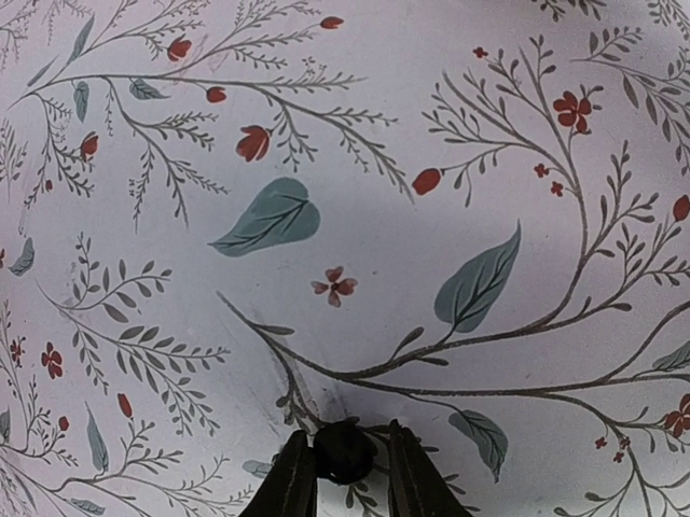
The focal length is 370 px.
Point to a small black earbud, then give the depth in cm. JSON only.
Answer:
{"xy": [343, 450], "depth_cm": 9.2}

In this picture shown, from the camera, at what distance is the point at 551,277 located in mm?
89

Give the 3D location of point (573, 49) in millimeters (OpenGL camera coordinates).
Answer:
(72, 66, -88)

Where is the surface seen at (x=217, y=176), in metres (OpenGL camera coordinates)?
(-0.040, 0.025, -0.107)

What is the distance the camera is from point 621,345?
0.084 meters

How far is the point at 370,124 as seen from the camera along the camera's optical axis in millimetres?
99

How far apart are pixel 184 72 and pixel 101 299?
0.088 m

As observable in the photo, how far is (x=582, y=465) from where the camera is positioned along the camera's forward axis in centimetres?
8.4

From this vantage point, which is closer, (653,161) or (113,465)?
(653,161)

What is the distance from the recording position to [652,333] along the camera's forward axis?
82mm

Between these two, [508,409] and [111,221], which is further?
[111,221]

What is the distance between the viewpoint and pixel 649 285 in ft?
0.272

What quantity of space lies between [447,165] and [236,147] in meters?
0.063

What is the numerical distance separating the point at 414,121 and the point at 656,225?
0.080 m

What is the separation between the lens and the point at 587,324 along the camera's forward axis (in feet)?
0.284

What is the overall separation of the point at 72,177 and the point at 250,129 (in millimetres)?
85

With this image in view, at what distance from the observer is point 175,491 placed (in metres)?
0.107
